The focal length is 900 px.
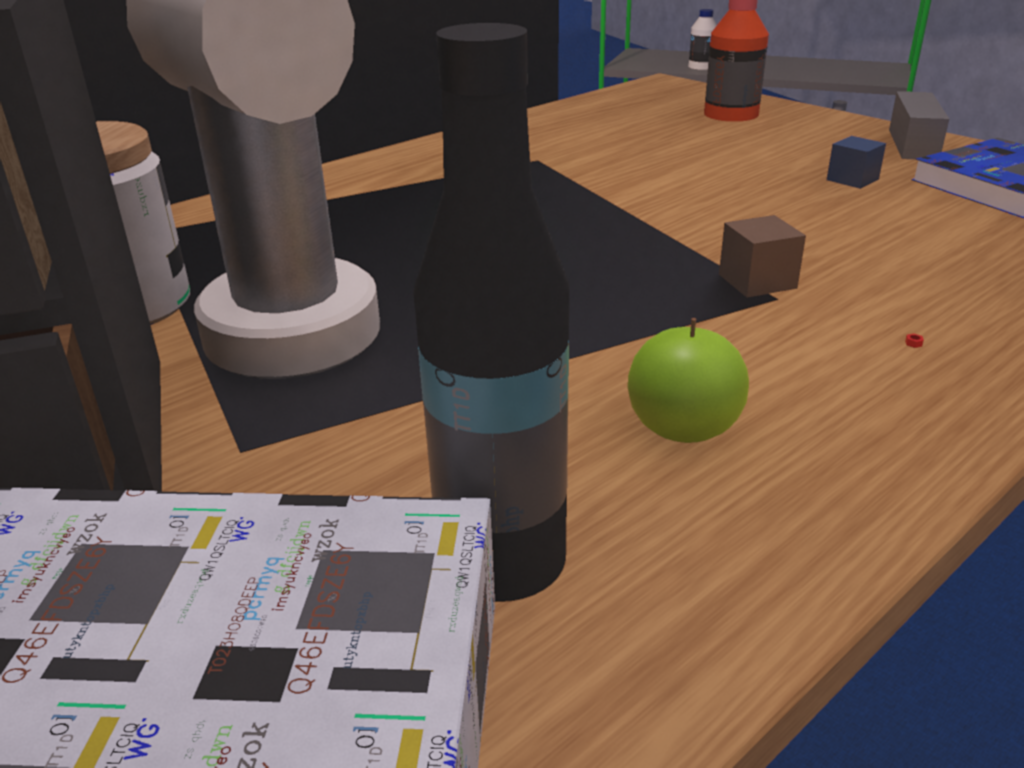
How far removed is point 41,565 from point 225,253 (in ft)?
0.865

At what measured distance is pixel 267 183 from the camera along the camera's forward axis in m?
0.512

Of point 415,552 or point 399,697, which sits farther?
point 415,552

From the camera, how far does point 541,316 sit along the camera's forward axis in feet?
1.066

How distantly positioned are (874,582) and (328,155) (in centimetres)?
92.9

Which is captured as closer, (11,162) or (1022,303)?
(11,162)

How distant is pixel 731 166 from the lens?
87.5cm

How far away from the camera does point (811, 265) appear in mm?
679

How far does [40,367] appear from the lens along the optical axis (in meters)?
0.376

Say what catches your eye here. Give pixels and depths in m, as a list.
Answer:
- bottle [736, 64]: 0.972 m

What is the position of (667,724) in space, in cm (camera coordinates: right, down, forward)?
(5.9, 12.8, 33.7)

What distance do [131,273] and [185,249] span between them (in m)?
0.222

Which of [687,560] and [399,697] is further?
[687,560]

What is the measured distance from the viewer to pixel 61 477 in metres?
0.404

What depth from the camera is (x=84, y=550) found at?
1.098ft

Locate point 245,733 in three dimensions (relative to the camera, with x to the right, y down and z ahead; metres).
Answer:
(-0.079, 0.103, 0.265)

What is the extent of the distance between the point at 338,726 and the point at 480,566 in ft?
0.258

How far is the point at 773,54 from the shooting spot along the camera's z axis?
4071mm
